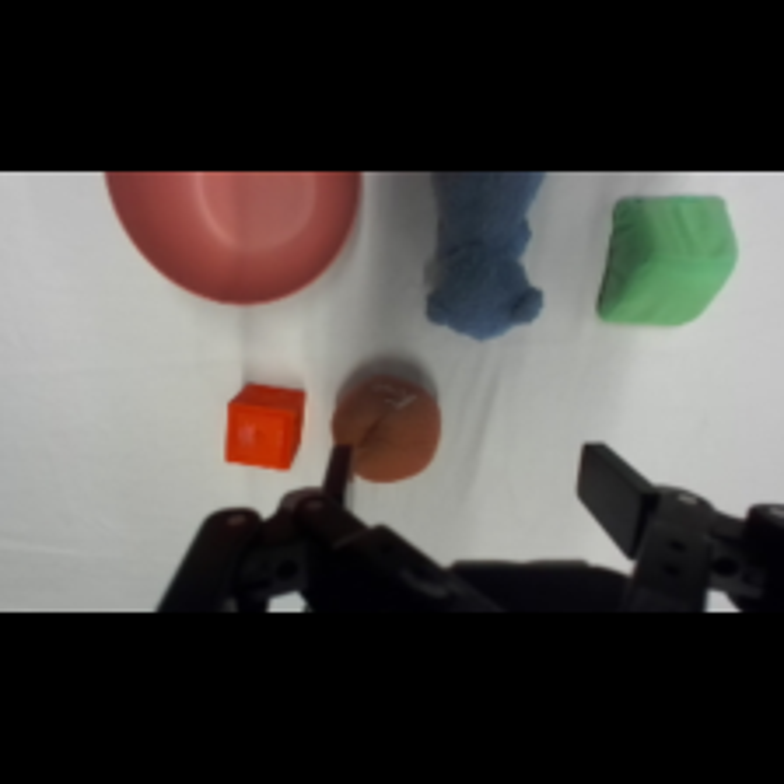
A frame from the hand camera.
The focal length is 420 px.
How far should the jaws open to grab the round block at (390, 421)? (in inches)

approx. 3.4 in

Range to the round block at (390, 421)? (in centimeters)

approx. 33.3 cm

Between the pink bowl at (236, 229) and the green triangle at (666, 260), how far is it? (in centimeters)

approx. 32.9 cm

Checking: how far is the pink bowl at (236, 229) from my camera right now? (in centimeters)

approx. 34.7 cm

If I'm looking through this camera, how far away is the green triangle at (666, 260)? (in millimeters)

approx. 302 mm

